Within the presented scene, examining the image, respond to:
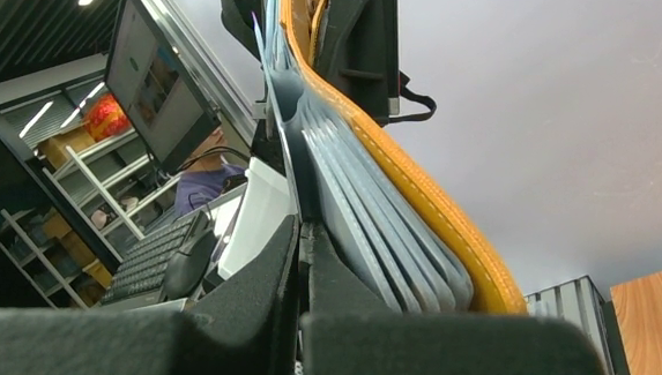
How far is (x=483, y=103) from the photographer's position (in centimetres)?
65.6

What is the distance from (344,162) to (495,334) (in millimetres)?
88

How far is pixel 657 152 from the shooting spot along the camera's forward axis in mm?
614

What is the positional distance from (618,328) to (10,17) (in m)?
4.121

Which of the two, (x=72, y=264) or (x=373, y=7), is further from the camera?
(x=72, y=264)

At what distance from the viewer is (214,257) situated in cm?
61.0

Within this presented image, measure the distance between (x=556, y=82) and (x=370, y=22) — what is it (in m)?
0.462

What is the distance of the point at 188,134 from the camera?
27.32 inches

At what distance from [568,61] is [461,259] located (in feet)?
1.918

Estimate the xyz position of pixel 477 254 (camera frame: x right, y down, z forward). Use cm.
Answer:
(3.0, 1.4, 10.3)

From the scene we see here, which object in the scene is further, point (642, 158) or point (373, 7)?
point (642, 158)

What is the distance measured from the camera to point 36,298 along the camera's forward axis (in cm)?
427.9

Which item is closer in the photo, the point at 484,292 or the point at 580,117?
the point at 484,292

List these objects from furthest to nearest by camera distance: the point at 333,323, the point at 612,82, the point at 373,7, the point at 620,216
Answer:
the point at 620,216 > the point at 612,82 > the point at 373,7 > the point at 333,323

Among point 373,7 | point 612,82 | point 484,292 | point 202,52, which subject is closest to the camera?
point 484,292

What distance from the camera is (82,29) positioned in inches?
167.57

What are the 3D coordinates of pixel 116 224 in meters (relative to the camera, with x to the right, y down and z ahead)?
(-1.844, 0.315, 4.248)

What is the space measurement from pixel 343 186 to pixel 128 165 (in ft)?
15.179

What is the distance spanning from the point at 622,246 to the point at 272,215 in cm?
51.5

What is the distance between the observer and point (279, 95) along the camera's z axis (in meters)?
0.143

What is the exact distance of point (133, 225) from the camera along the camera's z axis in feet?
13.871

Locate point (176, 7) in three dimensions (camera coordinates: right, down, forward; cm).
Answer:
(-23.2, -27.1, 72.9)

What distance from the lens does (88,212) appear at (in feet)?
13.792
